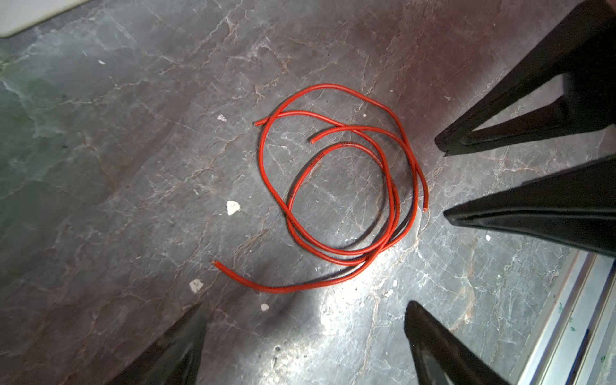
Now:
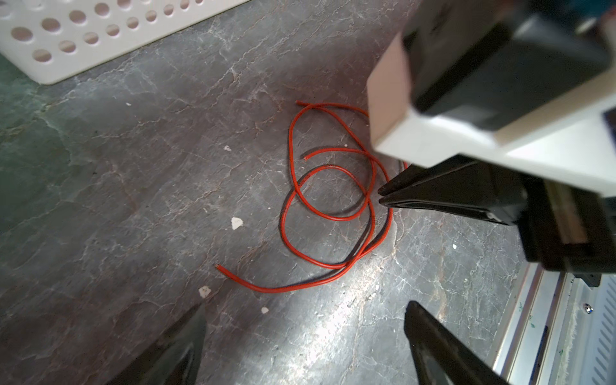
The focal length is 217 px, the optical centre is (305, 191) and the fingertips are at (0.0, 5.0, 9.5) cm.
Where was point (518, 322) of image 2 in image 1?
[556, 325]
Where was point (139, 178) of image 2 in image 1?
[117, 153]
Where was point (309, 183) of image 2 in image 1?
[319, 160]
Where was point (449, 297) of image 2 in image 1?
[478, 296]
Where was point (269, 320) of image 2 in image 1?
[270, 318]
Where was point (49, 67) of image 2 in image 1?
out of view
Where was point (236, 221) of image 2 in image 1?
[232, 205]
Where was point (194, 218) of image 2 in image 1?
[183, 202]
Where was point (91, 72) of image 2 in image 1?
[55, 20]
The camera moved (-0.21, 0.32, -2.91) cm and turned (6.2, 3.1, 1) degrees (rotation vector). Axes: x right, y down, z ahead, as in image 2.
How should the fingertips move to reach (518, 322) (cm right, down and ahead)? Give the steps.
Same point in image 1: (556, 325)
Lens distortion: small
Without the rotation = (556, 325) rotated by (-6.2, -3.1, -1) degrees = (549, 346)
Disparity in x = 549 - 518 = 31 px
Pixels from centre = 549 - 305 = 244 px
Depth = (focal length × move right - pixels from centre × move ahead) / disparity = (217 × (-0.21) - 244 × (-2.91)) / 31 = (-45.57 - (-710.04)) / 31 = 664.47 / 31 = 21.4 cm
Right of the camera ≈ 21.1 cm
Down from the camera ≈ 12.2 cm
Offset = (right, down, depth) - fingertips = (21.1, 12.2, 21.4) - (0.0, 5.0, 9.5) = (21.1, 7.2, 11.9) cm
Between the fingers? no
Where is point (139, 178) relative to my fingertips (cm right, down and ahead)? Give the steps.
Same point in image 1: (117, 153)
Lens distortion: small
Without the rotation = (117, 153) rotated by (-6.2, -3.1, -1) degrees = (98, 179)
Disparity in x = 98 - 139 = -41 px
Pixels from centre = 98 - 305 = -207 px
Depth = (focal length × move right - pixels from centre × move ahead) / disparity = (217 × (-0.21) - (-207) × (-2.91)) / (-41) = (-45.57 - 602.37) / (-41) = -647.94 / (-41) = 15.8 cm
Right of the camera = (x - centre x) × depth / focal length = (139 - 305) × 15.8 / 217 = -12.1 cm
Down from the camera = (y - centre y) × depth / focal length = (178 - 191) × 15.8 / 217 = -0.9 cm
Offset = (right, down, depth) - fingertips = (-12.1, -0.9, 15.8) - (0.0, 5.0, 9.5) = (-12.1, -5.9, 6.3) cm
Between the fingers? no
